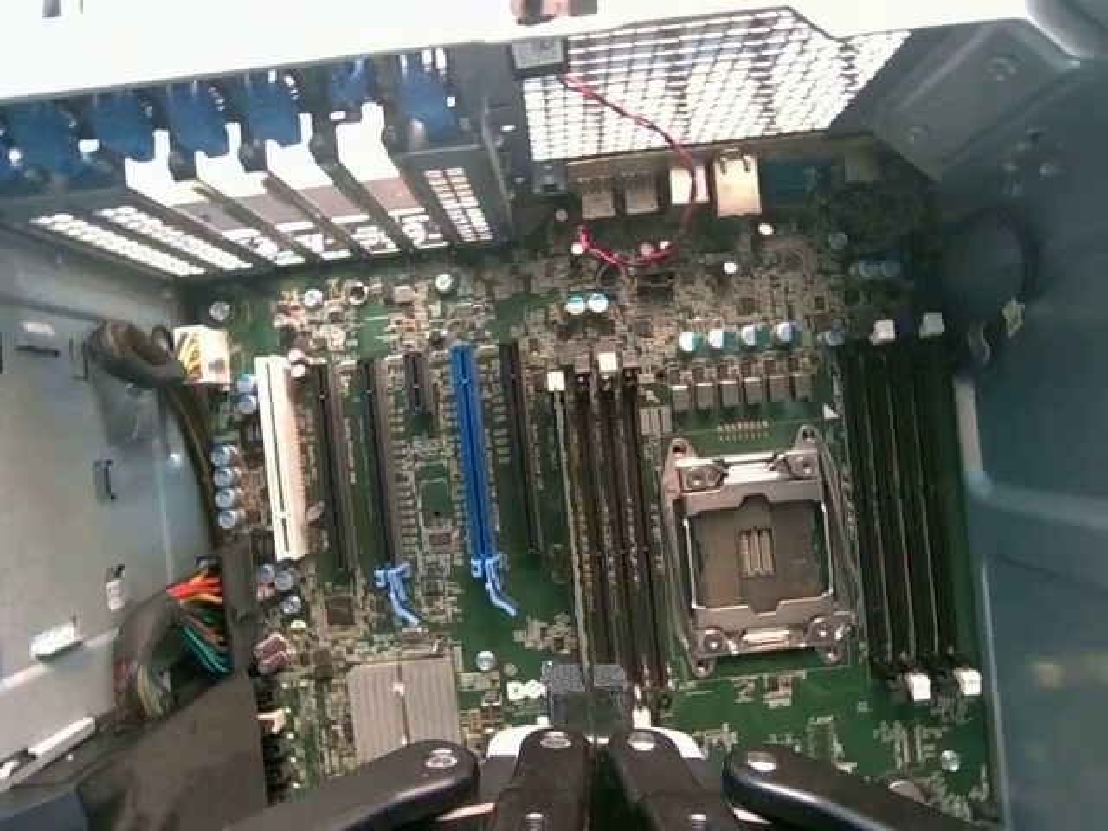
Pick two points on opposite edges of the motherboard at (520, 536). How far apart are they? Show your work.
Physical size ≈ 30.7 cm
Edges: (258, 571), (958, 478)
Apparent size = √((958 − 258)² + (571 − 478)²) = 706 px
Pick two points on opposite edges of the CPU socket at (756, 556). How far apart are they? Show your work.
Physical size ≈ 8.5 cm
Edges: (746, 454), (767, 652)
Apparent size = √((767 − 746)² + (652 − 454)²) = 199 px
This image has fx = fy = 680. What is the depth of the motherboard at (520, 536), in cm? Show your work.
Depth = focal length × physical size / apparent size = 680 × 30.7 / 706 = 29.6 cm
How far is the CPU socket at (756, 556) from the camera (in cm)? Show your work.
Depth = focal length × physical size / apparent size = 680 × 8.5 / 199 = 29.0 cm
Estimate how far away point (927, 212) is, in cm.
29.4
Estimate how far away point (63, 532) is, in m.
0.221
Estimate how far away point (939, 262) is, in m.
0.293
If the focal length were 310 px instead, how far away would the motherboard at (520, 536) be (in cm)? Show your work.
Depth = focal length × physical size / apparent size = 310 × 30.7 / 706 = 13.5 cm
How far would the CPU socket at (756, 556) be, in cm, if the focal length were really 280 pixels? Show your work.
Depth = focal length × physical size / apparent size = 280 × 8.5 / 199 = 12.0 cm
